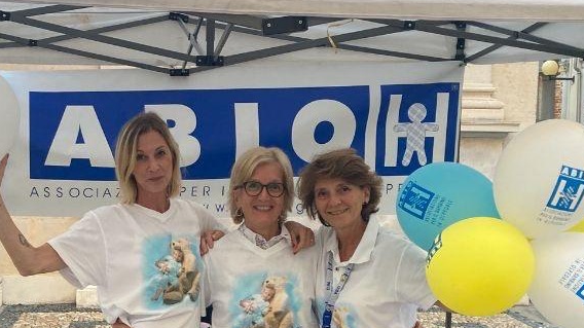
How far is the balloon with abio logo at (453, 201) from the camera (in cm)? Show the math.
Edges: (399, 226), (491, 180)
Physical size ≈ 33.0 cm
Apparent size = √((491 − 399)² + (226 − 180)²) = 103 px
Focal length ≈ 800 px
Depth = focal length × physical size ÷ apparent size = 800 × 33.0 ÷ 103 = 256.3 cm
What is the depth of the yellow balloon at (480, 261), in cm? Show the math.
Edges: (425, 267), (535, 267)
Physical size ≈ 30.4 cm
Apparent size = 535 − 425 = 110 px
Depth = focal length × physical size ÷ apparent size = 800 × 30.4 ÷ 110 = 221.1 cm
